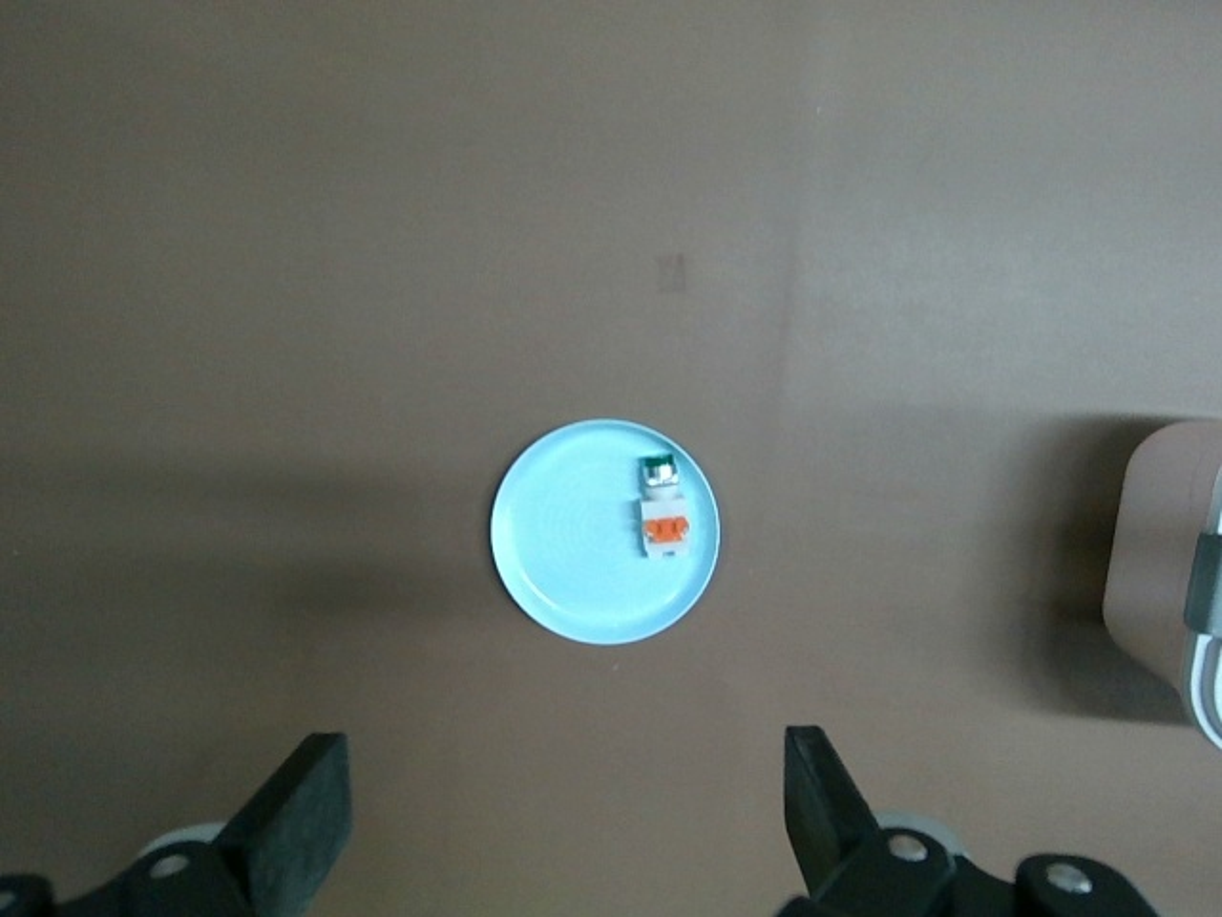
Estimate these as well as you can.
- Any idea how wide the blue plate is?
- 18 centimeters
